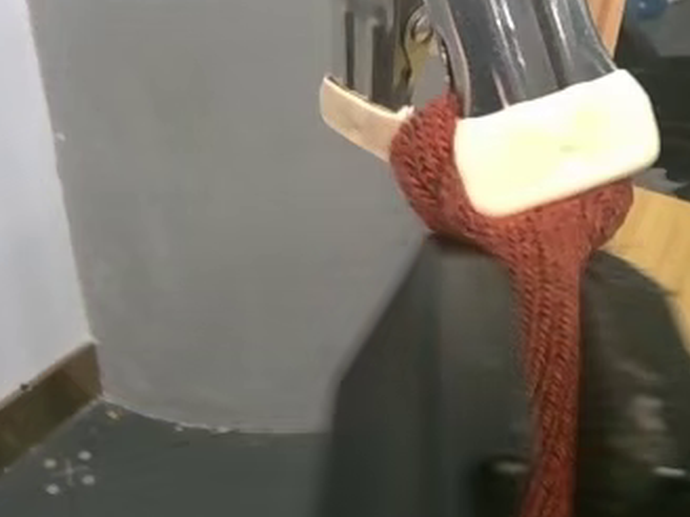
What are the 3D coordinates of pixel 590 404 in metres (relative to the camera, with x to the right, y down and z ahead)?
(0.020, 0.012, 0.067)

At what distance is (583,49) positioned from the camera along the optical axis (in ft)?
0.270

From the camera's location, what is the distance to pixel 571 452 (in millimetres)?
67

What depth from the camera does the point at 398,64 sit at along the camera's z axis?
114mm

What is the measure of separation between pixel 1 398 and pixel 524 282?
1080mm

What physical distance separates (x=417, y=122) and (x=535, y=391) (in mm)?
35

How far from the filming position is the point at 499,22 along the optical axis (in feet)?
0.272

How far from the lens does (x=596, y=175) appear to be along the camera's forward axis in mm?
78

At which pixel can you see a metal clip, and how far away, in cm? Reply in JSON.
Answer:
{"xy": [497, 5], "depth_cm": 8.3}

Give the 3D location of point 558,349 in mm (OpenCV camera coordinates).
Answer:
(19, 8, 71)

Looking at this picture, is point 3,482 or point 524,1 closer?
point 524,1

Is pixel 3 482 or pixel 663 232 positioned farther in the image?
pixel 3 482

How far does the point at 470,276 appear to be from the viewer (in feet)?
0.247

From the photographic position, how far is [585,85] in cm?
8.0

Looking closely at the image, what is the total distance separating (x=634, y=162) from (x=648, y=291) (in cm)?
1.3

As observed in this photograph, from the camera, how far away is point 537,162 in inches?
3.09

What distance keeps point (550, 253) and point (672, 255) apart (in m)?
0.427

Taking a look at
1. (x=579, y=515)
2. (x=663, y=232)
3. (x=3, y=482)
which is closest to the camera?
(x=579, y=515)
